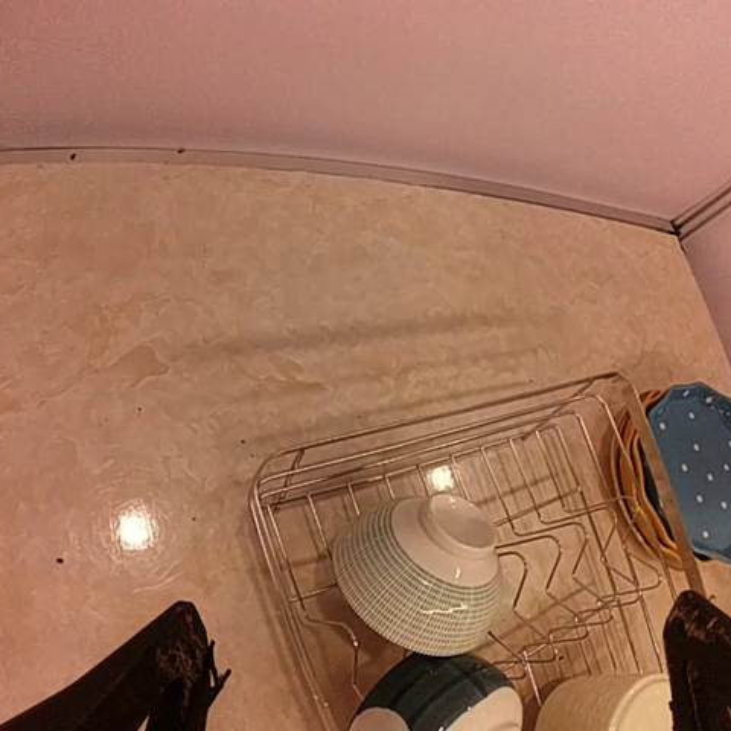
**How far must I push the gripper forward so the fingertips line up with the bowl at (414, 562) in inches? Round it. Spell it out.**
five inches

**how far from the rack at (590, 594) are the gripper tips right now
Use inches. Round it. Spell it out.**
sixteen inches

